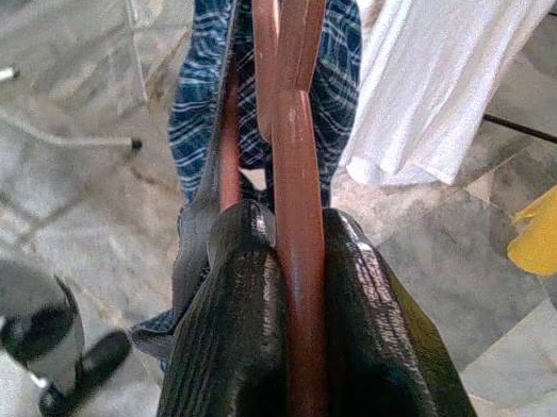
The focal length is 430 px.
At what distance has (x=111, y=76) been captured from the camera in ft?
4.050

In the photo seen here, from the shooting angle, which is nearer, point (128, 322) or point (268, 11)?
point (268, 11)

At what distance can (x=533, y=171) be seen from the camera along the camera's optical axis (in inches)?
43.61

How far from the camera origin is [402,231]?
985 millimetres

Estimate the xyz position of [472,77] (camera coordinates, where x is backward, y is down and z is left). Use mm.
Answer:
(-747, -225, -331)

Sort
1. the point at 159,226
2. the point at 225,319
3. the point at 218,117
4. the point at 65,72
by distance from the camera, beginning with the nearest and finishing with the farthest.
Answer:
the point at 225,319
the point at 218,117
the point at 159,226
the point at 65,72

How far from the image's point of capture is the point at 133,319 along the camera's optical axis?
836 millimetres

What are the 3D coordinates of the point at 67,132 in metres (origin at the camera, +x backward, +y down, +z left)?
(-1.100, -0.200, 0.553)

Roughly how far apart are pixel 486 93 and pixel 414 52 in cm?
18.6

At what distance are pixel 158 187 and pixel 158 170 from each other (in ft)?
0.172

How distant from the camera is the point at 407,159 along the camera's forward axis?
0.899 m

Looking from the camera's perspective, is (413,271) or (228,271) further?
(413,271)

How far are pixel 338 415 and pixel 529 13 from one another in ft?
2.605

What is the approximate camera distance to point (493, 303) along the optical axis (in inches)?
35.66

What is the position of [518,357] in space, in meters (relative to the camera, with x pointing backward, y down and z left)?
(-0.850, 0.291, -0.465)

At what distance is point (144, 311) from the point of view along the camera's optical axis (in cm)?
84.6

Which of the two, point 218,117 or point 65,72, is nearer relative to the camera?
point 218,117

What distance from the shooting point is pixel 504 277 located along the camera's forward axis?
3.083ft

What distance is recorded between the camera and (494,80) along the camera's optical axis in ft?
2.517

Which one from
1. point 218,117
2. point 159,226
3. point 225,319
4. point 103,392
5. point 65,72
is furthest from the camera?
point 65,72

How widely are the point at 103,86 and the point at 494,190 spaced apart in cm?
108.0

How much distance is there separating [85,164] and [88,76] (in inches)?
13.55

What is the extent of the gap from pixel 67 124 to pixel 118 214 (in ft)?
1.119
